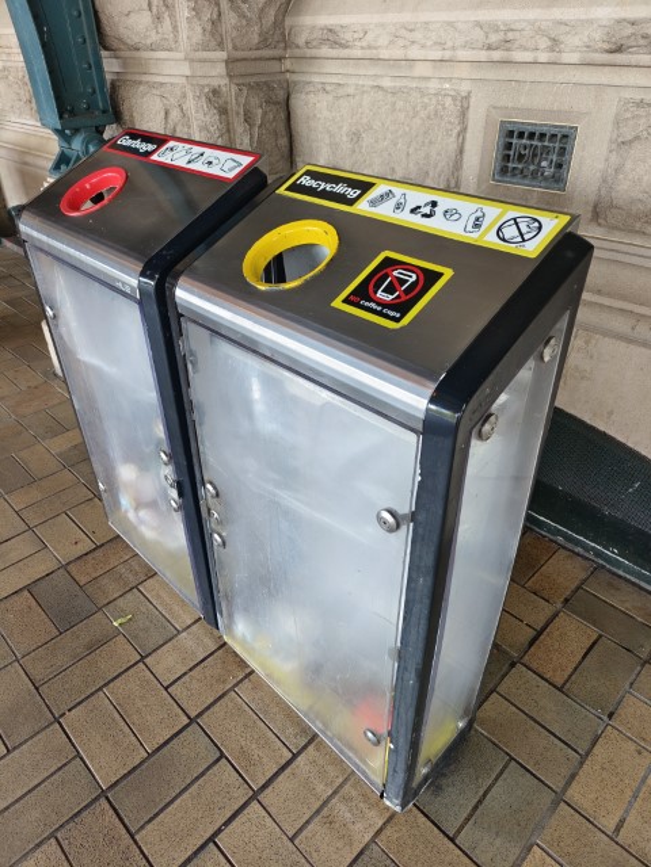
The stainless steel bin panel at 307,539 lies at roughly 1.70 meters from the camera.
